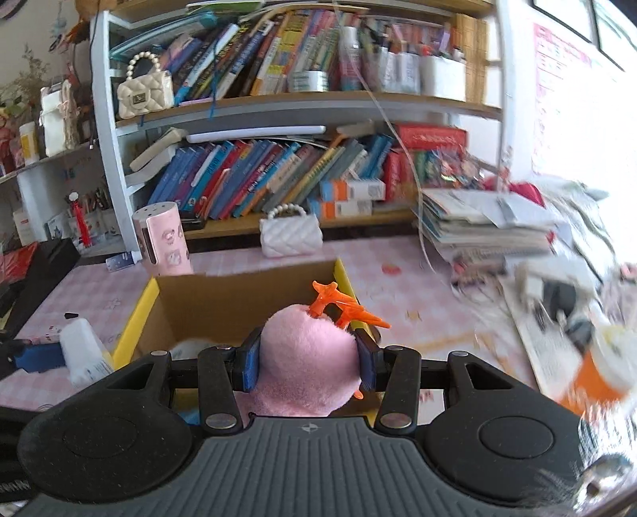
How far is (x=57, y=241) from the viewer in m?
0.62

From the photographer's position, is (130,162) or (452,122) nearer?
(130,162)

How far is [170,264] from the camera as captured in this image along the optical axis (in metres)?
0.46

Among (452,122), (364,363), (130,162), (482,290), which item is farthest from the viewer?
(452,122)

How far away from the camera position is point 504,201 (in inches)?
20.43

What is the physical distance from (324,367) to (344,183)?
0.60 meters

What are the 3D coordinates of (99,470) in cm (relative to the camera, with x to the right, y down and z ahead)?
(-3.9, 3.9, 3.5)

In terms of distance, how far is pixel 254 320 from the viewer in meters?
0.39

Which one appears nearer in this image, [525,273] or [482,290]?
[525,273]

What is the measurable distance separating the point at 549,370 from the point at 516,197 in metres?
0.46

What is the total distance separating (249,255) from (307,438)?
0.60 metres

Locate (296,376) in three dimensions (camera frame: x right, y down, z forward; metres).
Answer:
(-0.004, 0.042, 0.106)

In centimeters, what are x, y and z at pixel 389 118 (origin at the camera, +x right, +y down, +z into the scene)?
(23.9, -42.1, 76.6)

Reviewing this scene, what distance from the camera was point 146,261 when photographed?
1.485 ft

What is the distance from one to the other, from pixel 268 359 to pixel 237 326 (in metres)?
0.30

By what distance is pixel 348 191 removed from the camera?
667mm

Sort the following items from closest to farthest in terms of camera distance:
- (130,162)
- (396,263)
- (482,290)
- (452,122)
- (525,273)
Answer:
(525,273), (482,290), (396,263), (130,162), (452,122)

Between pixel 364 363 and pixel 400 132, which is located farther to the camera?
pixel 400 132

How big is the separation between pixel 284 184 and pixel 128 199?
38.2 centimetres

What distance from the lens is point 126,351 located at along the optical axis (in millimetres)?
247

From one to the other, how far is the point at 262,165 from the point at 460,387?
0.68 meters

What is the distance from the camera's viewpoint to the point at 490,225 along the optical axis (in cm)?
47.4

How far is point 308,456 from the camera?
0.158 ft
